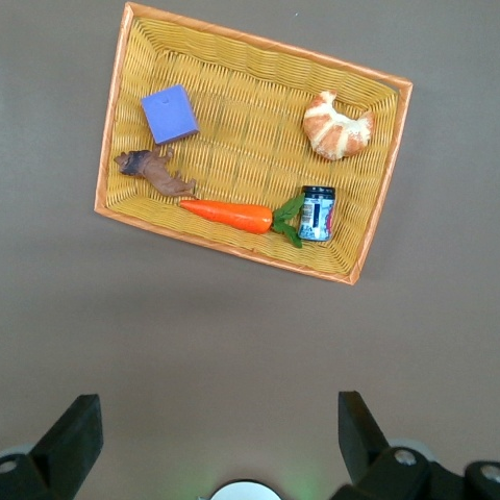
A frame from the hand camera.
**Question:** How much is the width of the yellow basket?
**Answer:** Roughly 39.5 cm.

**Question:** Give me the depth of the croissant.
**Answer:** Roughly 55.8 cm.

